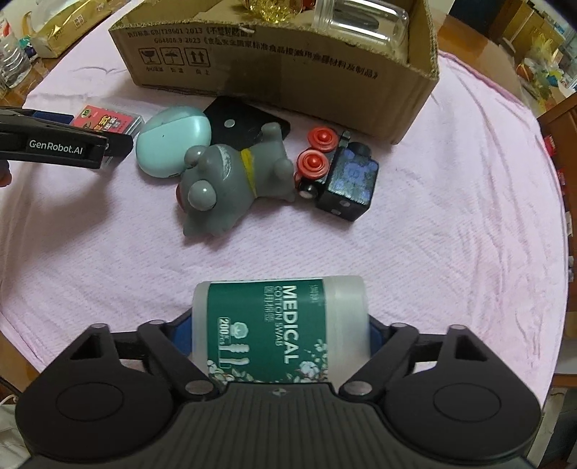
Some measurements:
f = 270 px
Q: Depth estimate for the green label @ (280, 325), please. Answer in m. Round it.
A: Estimated at 0.10 m.
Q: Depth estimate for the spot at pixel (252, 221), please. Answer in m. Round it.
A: Estimated at 0.17 m.
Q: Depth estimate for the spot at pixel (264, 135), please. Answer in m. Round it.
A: Estimated at 0.14 m.
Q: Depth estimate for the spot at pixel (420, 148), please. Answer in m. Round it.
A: Estimated at 0.19 m.
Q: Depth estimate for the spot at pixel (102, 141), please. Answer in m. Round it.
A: Estimated at 0.11 m.
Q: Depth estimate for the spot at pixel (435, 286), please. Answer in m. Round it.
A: Estimated at 0.16 m.
